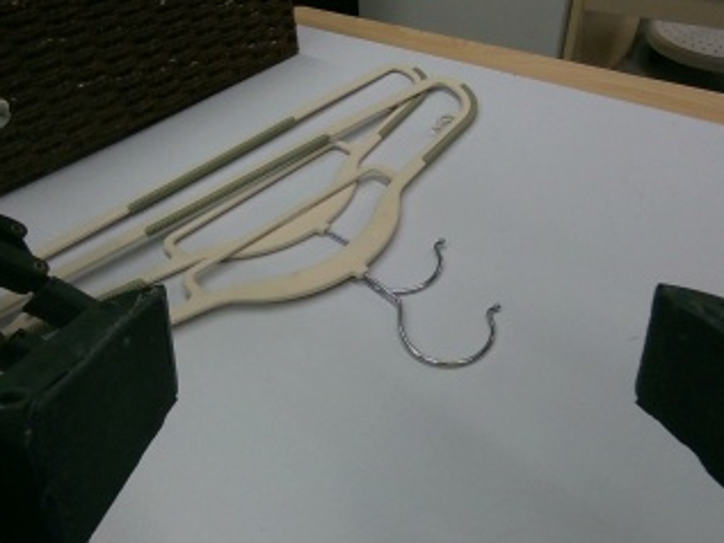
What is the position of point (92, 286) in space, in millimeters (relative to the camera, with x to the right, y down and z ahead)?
(-161, 9, 293)

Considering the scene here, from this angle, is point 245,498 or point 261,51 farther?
point 261,51

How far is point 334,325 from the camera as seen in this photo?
0.26m

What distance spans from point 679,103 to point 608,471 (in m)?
0.35

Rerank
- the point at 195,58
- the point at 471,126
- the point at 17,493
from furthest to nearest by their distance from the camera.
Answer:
1. the point at 195,58
2. the point at 471,126
3. the point at 17,493

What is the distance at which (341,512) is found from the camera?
7.46 inches

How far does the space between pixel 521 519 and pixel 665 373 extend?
0.12 m

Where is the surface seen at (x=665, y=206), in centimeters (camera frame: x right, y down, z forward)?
(18.2, -3.9, 29.7)

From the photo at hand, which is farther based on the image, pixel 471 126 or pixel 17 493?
pixel 471 126

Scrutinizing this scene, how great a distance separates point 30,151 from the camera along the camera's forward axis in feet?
1.20

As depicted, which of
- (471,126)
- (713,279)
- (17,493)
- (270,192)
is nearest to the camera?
(17,493)

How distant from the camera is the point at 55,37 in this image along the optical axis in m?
0.35

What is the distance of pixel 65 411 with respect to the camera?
62mm

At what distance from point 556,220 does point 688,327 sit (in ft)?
0.74

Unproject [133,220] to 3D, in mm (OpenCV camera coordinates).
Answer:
(-156, -35, 336)

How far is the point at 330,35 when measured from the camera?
54.1 cm

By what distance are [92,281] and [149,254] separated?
0.118 feet

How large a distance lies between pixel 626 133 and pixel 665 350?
320 mm

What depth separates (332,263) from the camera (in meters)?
0.29

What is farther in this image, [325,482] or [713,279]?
[713,279]

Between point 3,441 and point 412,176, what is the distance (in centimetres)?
30.5

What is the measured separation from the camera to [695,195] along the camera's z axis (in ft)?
0.99

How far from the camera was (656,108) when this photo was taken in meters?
0.41
